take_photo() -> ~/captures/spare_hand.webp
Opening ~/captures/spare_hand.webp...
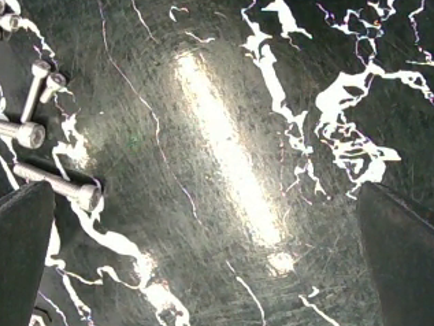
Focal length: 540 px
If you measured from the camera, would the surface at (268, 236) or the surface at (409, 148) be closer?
In the comparison between the surface at (268, 236) and the surface at (409, 148), the closer to the camera is the surface at (409, 148).
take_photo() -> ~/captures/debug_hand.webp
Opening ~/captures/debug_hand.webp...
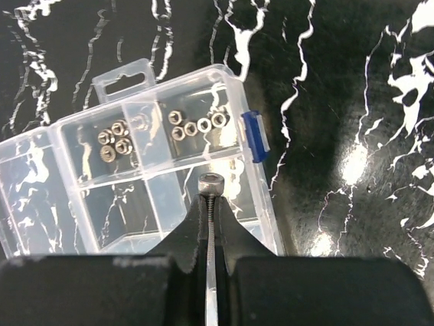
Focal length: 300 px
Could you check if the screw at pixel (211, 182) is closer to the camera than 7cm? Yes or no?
No.
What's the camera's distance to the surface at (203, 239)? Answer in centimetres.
Measured from the camera, the surface at (203, 239) is 9.2cm away.
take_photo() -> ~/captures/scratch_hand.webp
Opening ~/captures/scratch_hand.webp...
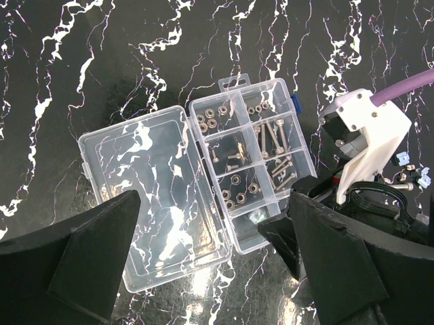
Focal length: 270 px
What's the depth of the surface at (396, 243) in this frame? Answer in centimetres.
The z-distance from the camera to the surface at (396, 243) is 7.7cm.
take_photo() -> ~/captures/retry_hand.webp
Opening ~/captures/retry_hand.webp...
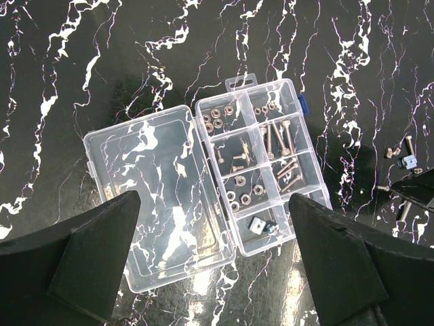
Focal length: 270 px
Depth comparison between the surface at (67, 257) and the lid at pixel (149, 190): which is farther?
Between the surface at (67, 257) and the lid at pixel (149, 190), the object deeper in the scene is the lid at pixel (149, 190).
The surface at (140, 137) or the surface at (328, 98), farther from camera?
Checking the surface at (140, 137) against the surface at (328, 98), the farther from the camera turns out to be the surface at (328, 98).
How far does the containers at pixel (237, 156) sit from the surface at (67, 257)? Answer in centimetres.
From the surface at (67, 257) to the containers at pixel (237, 156) it is 29.3cm.
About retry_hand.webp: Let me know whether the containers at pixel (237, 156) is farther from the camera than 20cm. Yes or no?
Yes.
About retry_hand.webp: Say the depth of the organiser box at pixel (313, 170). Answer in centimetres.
The depth of the organiser box at pixel (313, 170) is 35.4cm.
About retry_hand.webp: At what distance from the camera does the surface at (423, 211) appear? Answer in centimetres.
The depth of the surface at (423, 211) is 41.9cm.
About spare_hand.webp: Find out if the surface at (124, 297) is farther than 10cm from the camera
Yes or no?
Yes.
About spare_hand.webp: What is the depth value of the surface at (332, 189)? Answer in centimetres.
The camera depth at the surface at (332, 189) is 23.6cm.
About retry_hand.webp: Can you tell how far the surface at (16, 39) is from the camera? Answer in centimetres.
From where the picture was taken, the surface at (16, 39) is about 31.9cm away.
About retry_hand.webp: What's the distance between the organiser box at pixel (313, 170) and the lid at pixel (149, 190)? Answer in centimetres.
The Euclidean distance from the organiser box at pixel (313, 170) to the lid at pixel (149, 190) measures 21.8cm.
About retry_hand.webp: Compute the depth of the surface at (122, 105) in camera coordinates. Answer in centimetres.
Measured from the camera, the surface at (122, 105) is 33.8cm away.
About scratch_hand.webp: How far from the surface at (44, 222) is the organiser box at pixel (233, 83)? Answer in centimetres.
The direct distance between the organiser box at pixel (233, 83) and the surface at (44, 222) works out to 30.1cm.
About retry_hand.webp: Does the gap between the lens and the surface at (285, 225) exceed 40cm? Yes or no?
No.
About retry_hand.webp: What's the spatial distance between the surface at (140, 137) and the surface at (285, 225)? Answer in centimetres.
As the crow flies, the surface at (140, 137) to the surface at (285, 225) is 21.7cm.
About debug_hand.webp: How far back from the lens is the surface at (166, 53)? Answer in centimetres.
The z-distance from the camera to the surface at (166, 53) is 20.2cm.
